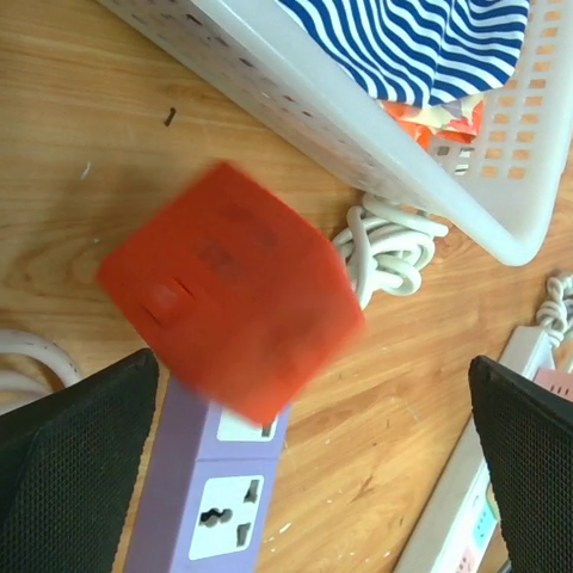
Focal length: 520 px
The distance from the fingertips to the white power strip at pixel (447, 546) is 31.0cm.
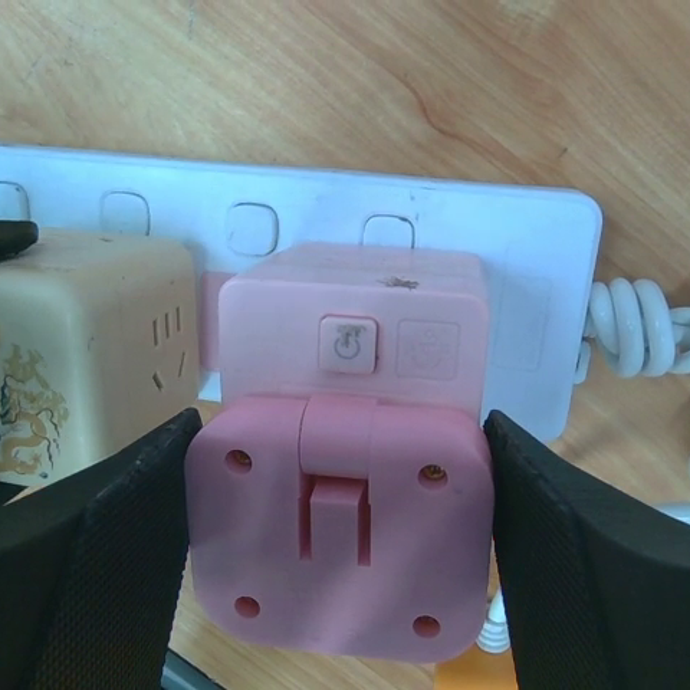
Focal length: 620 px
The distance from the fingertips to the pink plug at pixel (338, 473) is 2.8cm.
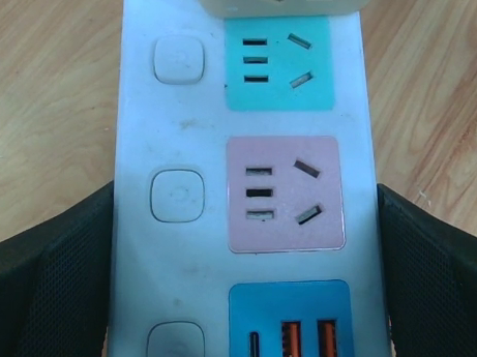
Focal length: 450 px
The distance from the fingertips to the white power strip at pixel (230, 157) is 2.3cm.
